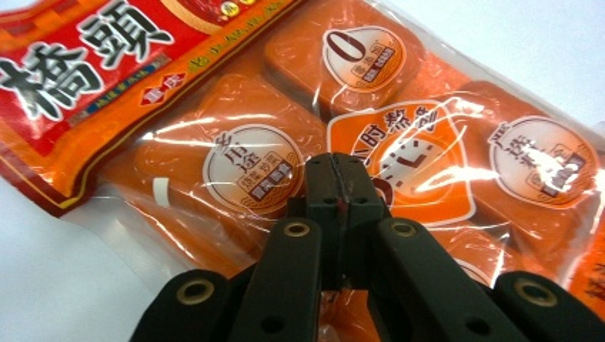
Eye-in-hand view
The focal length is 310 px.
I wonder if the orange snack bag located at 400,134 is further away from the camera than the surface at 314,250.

yes

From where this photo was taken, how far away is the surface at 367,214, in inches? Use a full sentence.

Looking through the camera, the surface at 367,214 is about 3.0 in away.

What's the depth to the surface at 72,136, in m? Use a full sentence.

From where the picture was taken, the surface at 72,136 is about 0.123 m away.

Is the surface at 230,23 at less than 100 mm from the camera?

no

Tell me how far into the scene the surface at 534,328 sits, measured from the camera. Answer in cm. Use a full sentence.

The surface at 534,328 appears at a camera distance of 5.0 cm.

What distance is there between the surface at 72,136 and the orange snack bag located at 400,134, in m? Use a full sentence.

The straight-line distance between the surface at 72,136 and the orange snack bag located at 400,134 is 0.129 m.

